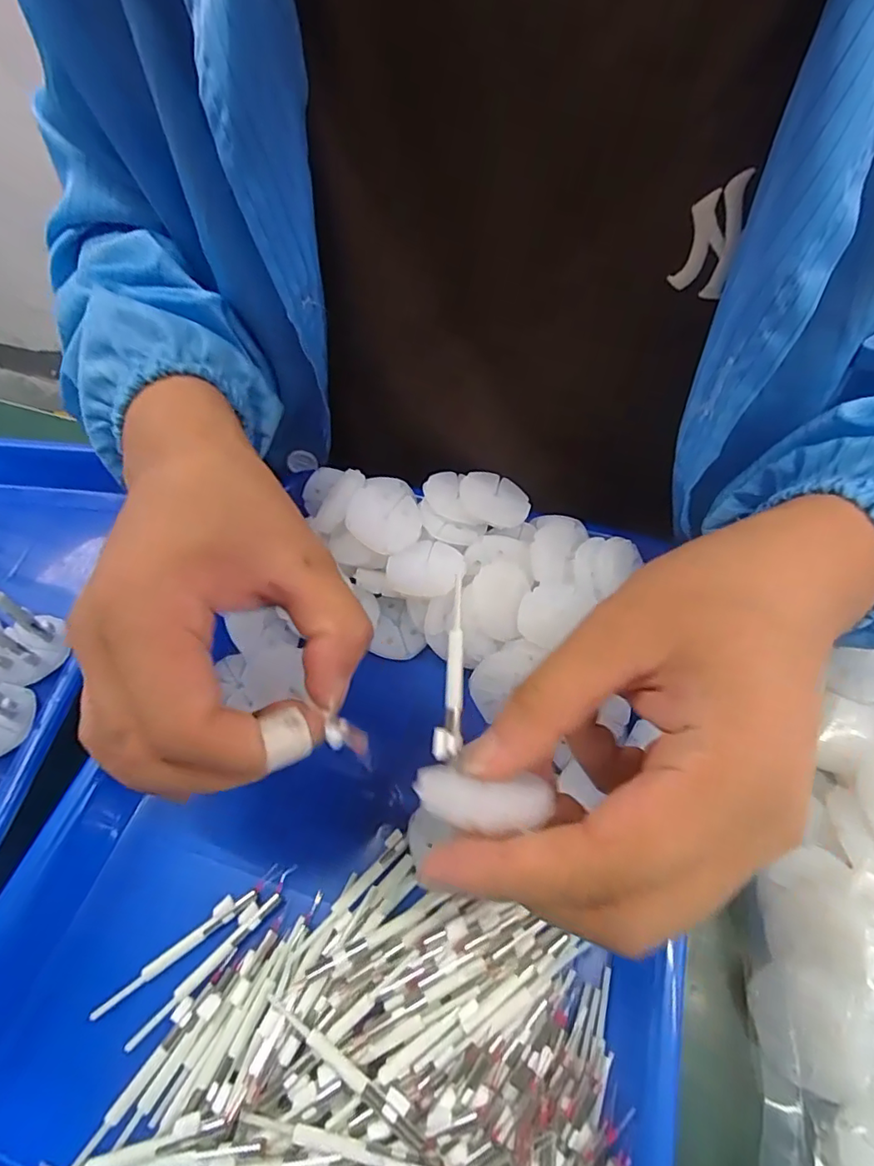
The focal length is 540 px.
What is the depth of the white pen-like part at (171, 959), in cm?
21.4
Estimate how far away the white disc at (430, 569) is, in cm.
26.9
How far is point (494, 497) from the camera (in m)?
0.281
